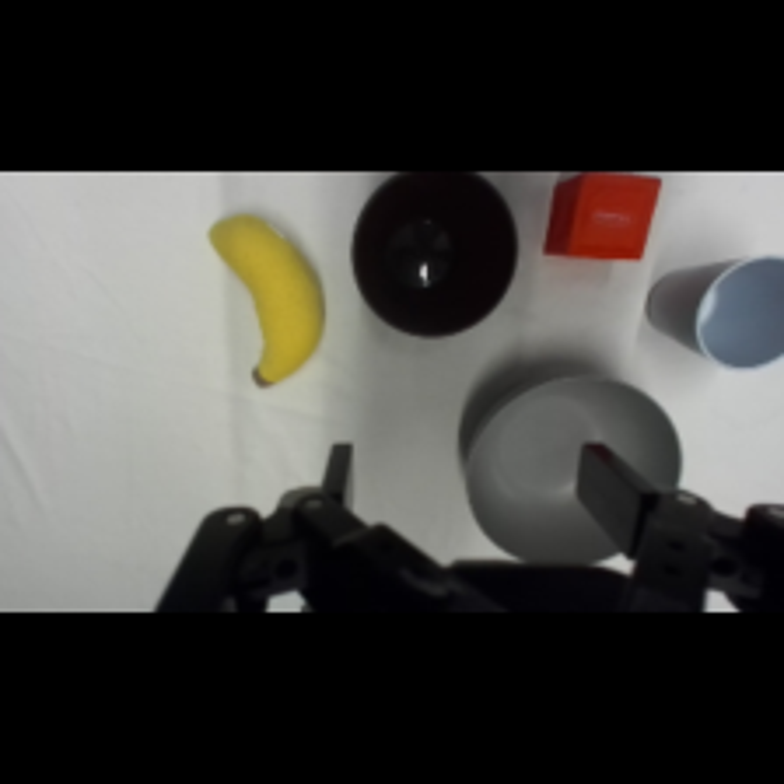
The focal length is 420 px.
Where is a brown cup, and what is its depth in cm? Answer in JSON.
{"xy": [435, 253], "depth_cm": 36.0}
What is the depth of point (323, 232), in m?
0.36
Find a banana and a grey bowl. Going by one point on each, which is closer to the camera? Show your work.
Banana: pixel (278, 295), depth ≈ 33.1 cm
Grey bowl: pixel (565, 467), depth ≈ 41.8 cm
Compare the depths: 33.1 < 41.8
Closer to the camera: banana
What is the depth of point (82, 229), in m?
0.36
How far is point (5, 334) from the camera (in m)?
0.39
